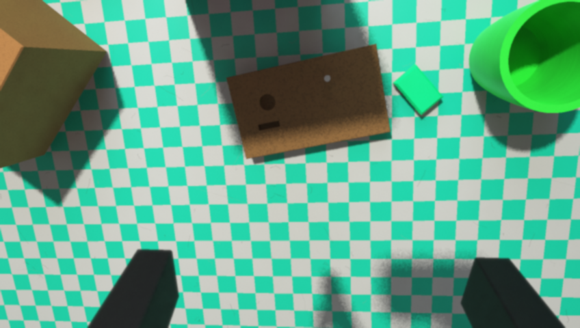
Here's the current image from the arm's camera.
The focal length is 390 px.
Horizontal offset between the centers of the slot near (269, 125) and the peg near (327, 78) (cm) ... 5.6
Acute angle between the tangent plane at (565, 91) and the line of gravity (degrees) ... 3
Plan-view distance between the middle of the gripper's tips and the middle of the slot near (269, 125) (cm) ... 4.9
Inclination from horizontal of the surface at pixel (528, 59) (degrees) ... 0
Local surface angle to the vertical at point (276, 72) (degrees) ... 90
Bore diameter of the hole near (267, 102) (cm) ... 1.2
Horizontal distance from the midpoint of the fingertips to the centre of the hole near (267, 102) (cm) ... 5.7
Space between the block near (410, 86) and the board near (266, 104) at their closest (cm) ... 0.9
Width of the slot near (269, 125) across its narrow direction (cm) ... 0.5
